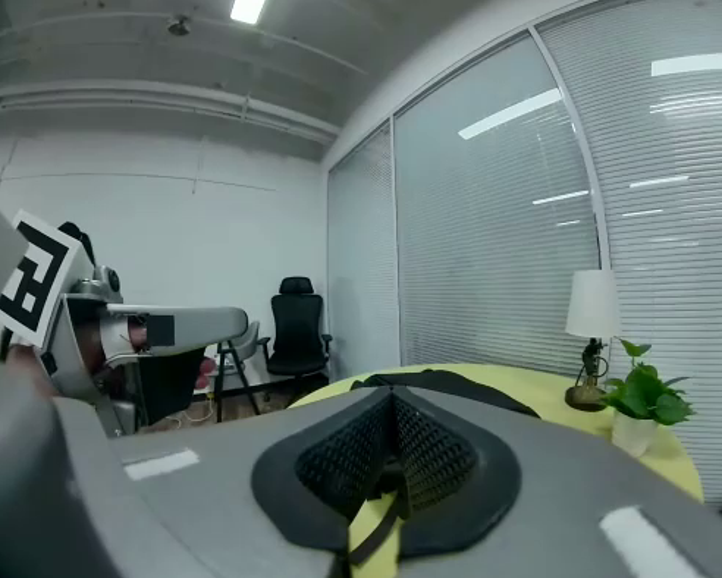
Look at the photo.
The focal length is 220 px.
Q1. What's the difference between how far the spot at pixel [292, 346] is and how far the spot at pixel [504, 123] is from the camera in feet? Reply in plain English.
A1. The extra depth of the spot at pixel [292, 346] over the spot at pixel [504, 123] is 4.7 ft.

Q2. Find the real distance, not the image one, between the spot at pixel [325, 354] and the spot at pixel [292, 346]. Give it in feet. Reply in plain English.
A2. The spot at pixel [292, 346] lies at a distance from the spot at pixel [325, 354] of about 1.1 ft.

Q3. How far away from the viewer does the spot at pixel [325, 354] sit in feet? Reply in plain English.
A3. The depth at the spot at pixel [325, 354] is 6.9 ft.

